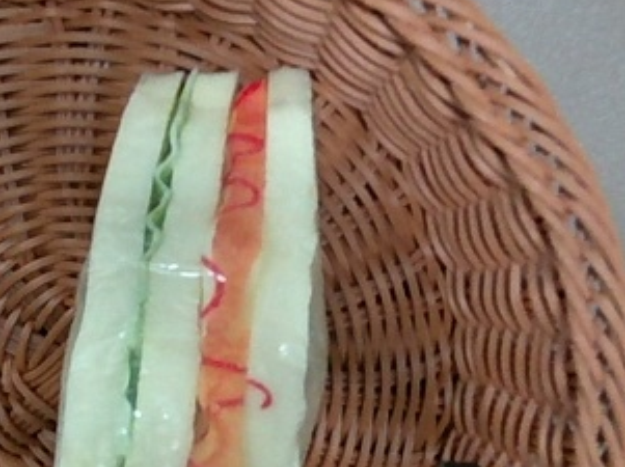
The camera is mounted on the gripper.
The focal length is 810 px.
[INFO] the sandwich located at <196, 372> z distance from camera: 163 mm
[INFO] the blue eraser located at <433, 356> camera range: not in view
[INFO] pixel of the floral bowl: not found
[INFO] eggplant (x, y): not found
